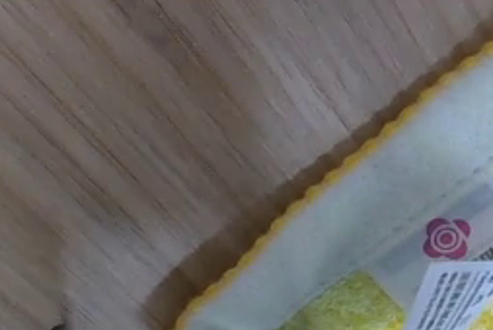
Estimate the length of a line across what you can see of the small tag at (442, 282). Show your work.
Real span ≈ 2.0 cm
Endpoints: (402, 242), (477, 317)
Span in pixels = sqrt((477 - 402)^2 + (317 - 242)^2) = 106 px
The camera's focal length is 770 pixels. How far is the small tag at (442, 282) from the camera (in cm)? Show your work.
Distance = focal length * real span / span in pixels = 770 * 2.0 / 106 = 14.5 cm
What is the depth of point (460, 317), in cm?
14.7
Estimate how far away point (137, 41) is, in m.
0.120
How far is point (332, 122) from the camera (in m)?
0.132
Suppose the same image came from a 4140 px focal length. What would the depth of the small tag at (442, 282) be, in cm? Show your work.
Distance = focal length * real span / span in pixels = 4140 * 2.0 / 106 = 78.1 cm
